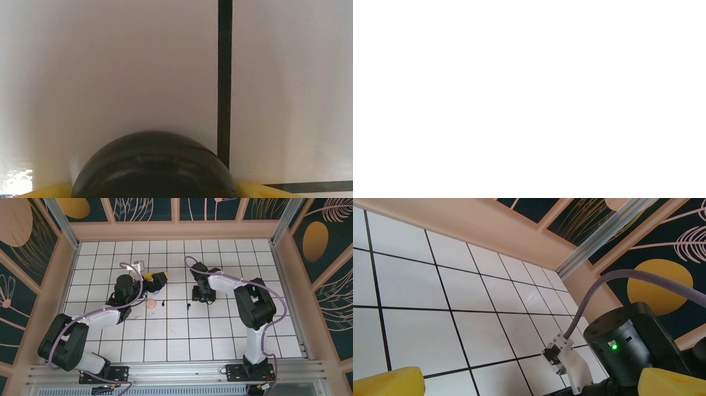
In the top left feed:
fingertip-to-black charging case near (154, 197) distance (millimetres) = 16
